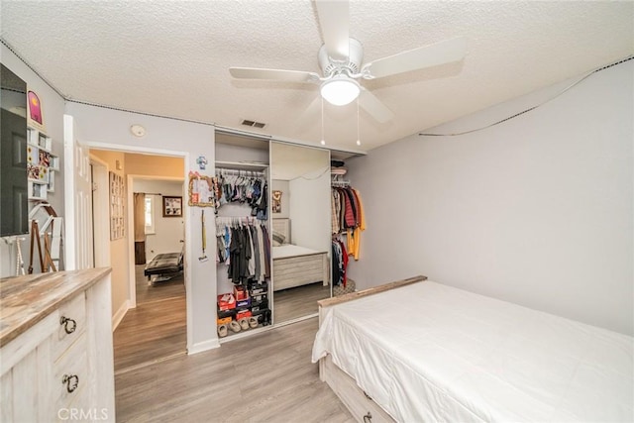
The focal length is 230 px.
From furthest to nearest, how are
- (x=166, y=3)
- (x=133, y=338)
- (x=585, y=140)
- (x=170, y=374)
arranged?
(x=133, y=338)
(x=170, y=374)
(x=585, y=140)
(x=166, y=3)

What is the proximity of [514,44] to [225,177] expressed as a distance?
285cm

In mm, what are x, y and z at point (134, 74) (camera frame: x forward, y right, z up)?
(1591, -1288, 963)

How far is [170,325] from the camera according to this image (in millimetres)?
2941

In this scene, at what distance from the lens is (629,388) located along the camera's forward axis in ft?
3.34

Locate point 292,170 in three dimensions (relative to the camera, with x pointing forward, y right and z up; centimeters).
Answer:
(308, -33, 55)

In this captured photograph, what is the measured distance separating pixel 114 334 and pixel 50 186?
2.08 meters

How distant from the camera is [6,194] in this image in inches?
40.3

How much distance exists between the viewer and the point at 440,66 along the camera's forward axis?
1.54m

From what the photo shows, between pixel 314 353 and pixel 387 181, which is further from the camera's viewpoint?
pixel 387 181

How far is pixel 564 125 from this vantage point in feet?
5.72

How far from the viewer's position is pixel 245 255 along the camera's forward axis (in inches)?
108

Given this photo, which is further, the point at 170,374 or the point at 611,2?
the point at 170,374

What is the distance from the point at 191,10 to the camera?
3.55ft

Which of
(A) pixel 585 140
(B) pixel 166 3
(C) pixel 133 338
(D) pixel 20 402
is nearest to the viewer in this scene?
(D) pixel 20 402

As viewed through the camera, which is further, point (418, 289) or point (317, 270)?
point (317, 270)

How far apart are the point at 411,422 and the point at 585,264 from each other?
1.71 m

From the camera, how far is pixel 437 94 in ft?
6.23

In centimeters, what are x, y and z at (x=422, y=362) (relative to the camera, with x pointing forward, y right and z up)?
(119, 56, -79)

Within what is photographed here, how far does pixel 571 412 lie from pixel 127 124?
347 cm

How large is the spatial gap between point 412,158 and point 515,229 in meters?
1.34

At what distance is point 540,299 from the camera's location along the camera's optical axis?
1.86m

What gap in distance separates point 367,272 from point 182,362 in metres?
2.55
